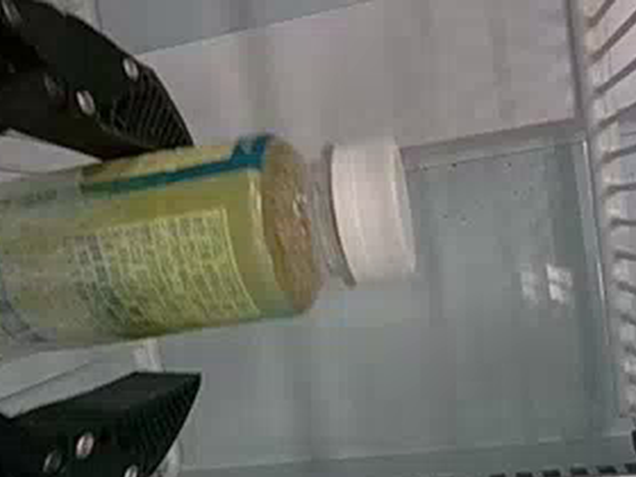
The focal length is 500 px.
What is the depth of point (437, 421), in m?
0.309
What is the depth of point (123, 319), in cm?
14.0
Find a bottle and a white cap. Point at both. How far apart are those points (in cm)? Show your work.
Bottle: at (173, 241), depth ≈ 12.7 cm
White cap: at (369, 178), depth ≈ 13.0 cm
Difference across the image ≈ 5.3 cm
Depth difference = 13.0 − 12.7 = 0.3 cm
Straight-line distance = √(difference across the image² + depth difference²) = √(5.3² + 0.3²) = 5.3 cm
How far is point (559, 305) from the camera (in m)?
0.289
